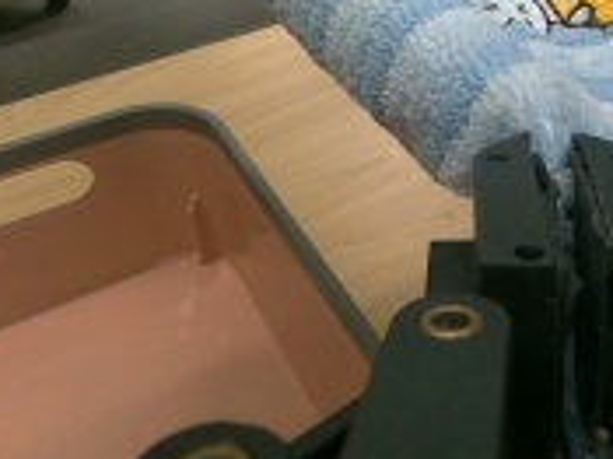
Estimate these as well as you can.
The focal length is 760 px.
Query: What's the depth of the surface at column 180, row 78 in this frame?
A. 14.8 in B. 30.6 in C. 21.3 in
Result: C. 21.3 in
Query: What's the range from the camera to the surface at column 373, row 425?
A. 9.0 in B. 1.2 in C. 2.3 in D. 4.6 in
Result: C. 2.3 in
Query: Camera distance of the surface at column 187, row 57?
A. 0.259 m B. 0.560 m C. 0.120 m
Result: B. 0.560 m
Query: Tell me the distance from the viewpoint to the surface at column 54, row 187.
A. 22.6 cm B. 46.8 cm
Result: B. 46.8 cm
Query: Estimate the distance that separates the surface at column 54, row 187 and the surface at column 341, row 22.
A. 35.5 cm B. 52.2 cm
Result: A. 35.5 cm
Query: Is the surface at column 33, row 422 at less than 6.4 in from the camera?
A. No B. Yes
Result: A. No
